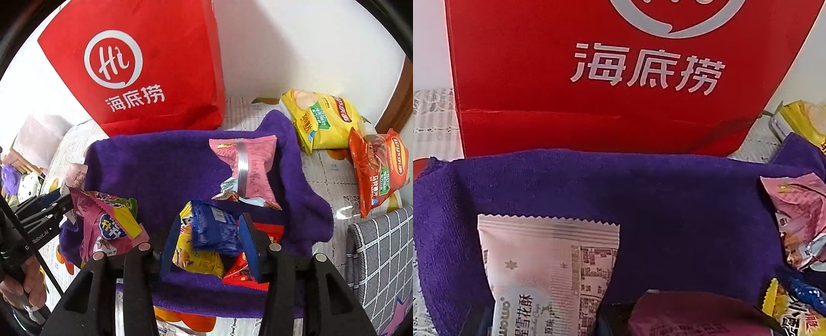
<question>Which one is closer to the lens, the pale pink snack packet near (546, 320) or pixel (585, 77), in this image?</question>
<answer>The pale pink snack packet near (546, 320)</answer>
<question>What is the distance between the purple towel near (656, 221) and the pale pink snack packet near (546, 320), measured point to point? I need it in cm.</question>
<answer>Approx. 13.6 cm</answer>
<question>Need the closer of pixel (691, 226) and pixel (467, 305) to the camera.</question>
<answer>Pixel (467, 305)</answer>
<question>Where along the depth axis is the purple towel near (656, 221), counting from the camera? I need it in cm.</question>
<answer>Approx. 22.4 cm</answer>
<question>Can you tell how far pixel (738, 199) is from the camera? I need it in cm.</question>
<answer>Approx. 25.4 cm</answer>
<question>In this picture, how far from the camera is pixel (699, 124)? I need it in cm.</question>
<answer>Approx. 24.0 cm</answer>
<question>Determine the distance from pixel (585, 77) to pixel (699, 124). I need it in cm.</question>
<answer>Approx. 9.3 cm</answer>
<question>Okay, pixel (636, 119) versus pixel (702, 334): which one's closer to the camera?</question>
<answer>Pixel (702, 334)</answer>
